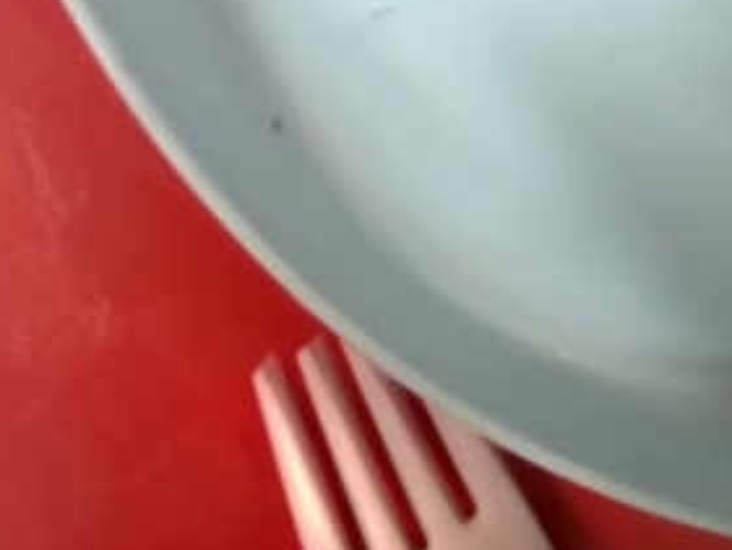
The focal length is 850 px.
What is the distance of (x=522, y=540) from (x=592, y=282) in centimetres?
2.9

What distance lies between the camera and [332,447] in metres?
0.090

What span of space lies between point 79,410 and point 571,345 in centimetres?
5.4

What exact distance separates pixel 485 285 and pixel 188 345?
0.108ft

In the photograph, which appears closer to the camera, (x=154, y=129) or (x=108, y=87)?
(x=154, y=129)

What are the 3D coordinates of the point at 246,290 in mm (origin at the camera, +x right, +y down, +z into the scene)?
(-13, 2, 94)

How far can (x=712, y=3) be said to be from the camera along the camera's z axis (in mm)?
90

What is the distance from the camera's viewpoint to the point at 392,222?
3.57 inches

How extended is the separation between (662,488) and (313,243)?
0.041 m

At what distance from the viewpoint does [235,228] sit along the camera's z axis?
7.3cm

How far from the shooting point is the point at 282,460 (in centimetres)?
9.3

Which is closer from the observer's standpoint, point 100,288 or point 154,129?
point 154,129

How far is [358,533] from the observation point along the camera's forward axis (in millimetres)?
89

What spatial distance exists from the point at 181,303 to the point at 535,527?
0.148 ft

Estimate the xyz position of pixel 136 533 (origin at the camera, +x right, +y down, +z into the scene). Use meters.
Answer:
(-0.025, 0.029, 0.097)

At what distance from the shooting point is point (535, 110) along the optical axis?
0.092 metres

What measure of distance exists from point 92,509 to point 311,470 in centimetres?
2.6

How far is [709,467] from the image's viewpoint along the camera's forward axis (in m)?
0.083

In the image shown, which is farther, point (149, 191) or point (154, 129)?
point (149, 191)

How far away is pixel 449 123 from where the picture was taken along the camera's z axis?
9.2 centimetres

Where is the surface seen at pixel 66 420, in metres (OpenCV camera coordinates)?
(-0.032, 0.016, 0.096)
